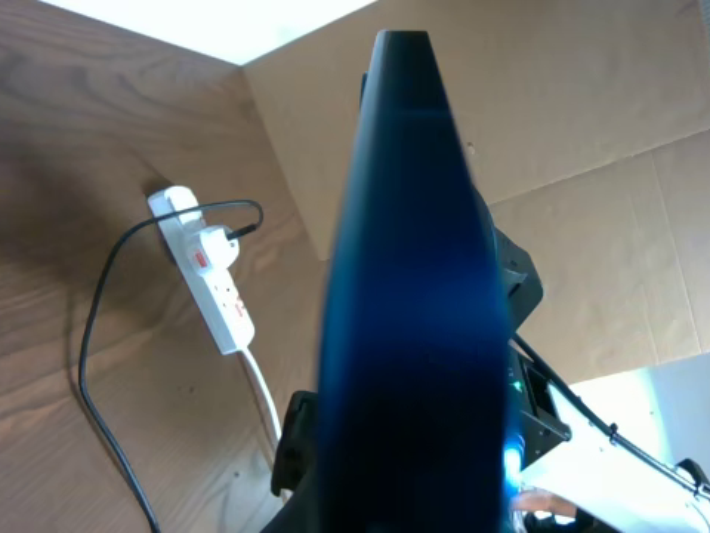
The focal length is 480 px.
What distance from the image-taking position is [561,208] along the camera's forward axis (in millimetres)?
852

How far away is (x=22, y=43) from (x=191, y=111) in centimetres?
25.7

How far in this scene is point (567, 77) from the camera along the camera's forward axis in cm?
78.9

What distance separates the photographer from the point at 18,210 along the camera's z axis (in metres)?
0.402

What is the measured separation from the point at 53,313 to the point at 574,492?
412mm

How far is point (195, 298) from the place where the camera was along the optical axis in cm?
57.5

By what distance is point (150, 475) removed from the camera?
1.433 ft

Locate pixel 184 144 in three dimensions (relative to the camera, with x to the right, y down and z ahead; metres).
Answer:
(-0.227, -0.164, 0.662)

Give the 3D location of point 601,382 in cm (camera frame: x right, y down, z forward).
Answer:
(49.0, 23.1, 91.7)

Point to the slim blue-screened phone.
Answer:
(413, 296)

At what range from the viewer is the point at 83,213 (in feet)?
1.520

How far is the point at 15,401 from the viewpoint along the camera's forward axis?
352mm

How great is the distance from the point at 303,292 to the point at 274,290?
11.7cm

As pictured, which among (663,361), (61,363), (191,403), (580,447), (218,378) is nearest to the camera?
(580,447)

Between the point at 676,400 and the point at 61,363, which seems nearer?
the point at 61,363

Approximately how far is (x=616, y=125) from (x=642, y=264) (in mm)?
258

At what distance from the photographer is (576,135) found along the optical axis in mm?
811
